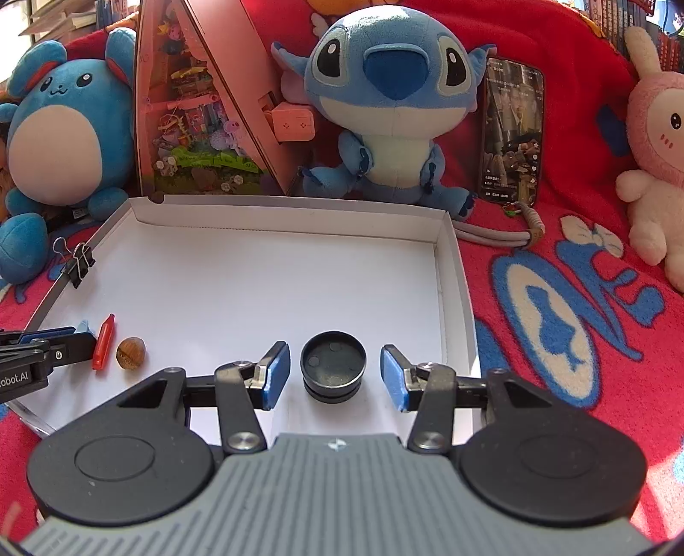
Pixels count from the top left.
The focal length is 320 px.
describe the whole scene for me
a gripper with blue-padded fingers reaches over a shallow white tray holding a few small items, including a round black object between the fingers. the tray sits on a red patterned blanket, with plush toys lined up behind it. a phone and a pink toy-like case with colorful bits inside are also at the back.

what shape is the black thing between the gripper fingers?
it's a short cylinder with a round top.

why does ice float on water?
ice is less dense than liquid water, so it floats.

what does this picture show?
it shows a robot gripper over a white tray of small objects, with stuffed toys and a red blanket around it.

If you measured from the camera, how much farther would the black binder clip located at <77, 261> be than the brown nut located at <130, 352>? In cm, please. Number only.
3.3

